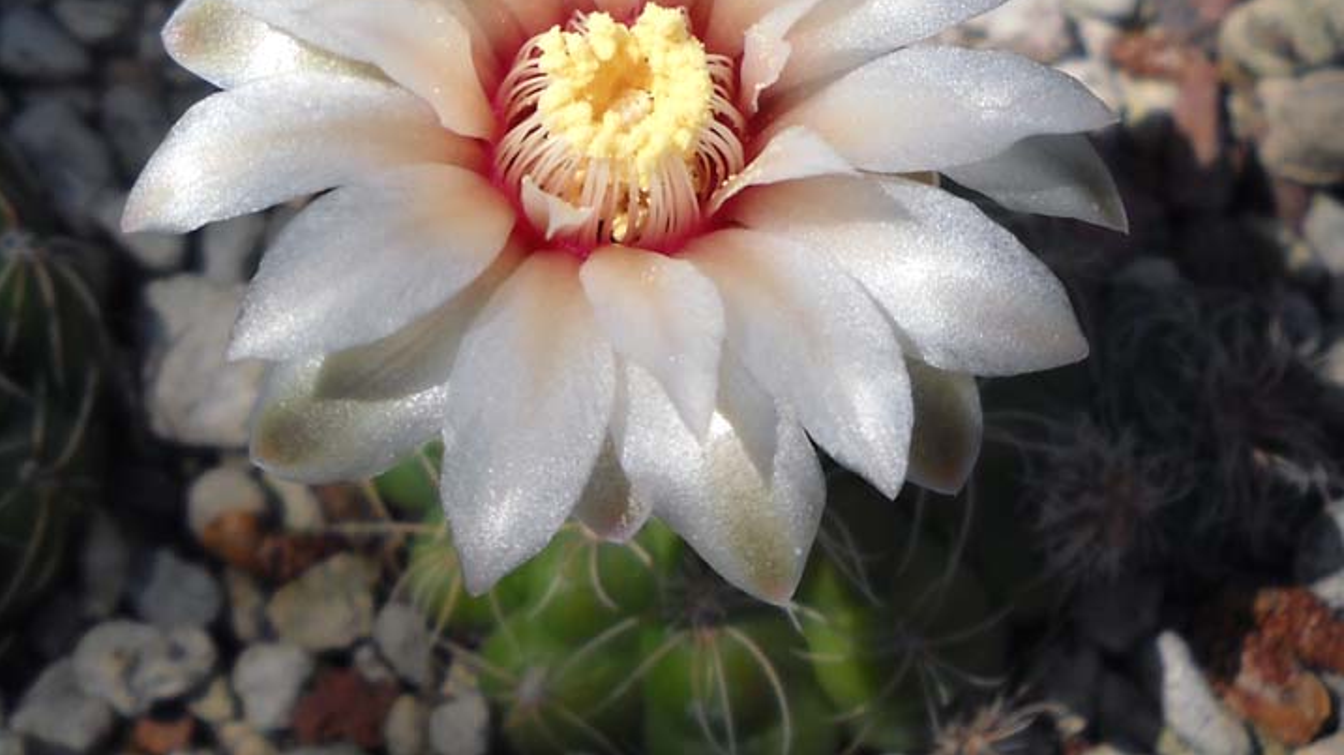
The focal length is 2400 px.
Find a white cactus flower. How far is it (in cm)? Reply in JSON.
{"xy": [621, 120], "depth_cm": 13.0}
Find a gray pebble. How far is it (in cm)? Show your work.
Position in the image: (195, 364)
Opposite edges: (180, 274), (210, 444)
Apparent size = sqrt((210 - 180)^2 + (444 - 274)^2) = 173 px
Actual size: about 1.3 cm
Depth = focal length * actual size / apparent size = 2400 * 1.3 / 173 = 18.0 cm
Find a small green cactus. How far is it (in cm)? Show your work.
Position in the image: (720, 643)
Opposite edges: (400, 587), (1001, 654)
Apparent size = sqrt((1001 - 400)^2 + (654 - 587)^2) = 605 px
Actual size: about 3.8 cm
Depth = focal length * actual size / apparent size = 2400 * 3.8 / 605 = 15.1 cm
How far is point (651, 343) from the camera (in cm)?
11.7
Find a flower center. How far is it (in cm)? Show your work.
Position in the image: (619, 128)
Opposite edges: (495, 162), (730, 96)
Apparent size = sqrt((730 - 495)^2 + (162 - 96)^2) = 244 px
Actual size: about 1.3 cm
Depth = focal length * actual size / apparent size = 2400 * 1.3 / 244 = 12.8 cm
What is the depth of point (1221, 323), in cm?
17.1
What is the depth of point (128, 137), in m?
0.193
